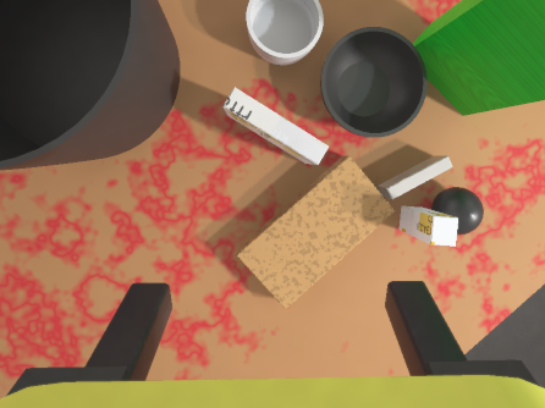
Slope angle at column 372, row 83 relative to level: 0 deg
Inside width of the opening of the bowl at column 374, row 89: 3.0 in
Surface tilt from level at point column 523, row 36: 90 deg
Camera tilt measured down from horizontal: 82 deg
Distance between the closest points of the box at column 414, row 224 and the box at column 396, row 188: 0.6 in
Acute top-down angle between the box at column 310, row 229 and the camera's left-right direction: 41 deg
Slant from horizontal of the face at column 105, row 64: 0 deg
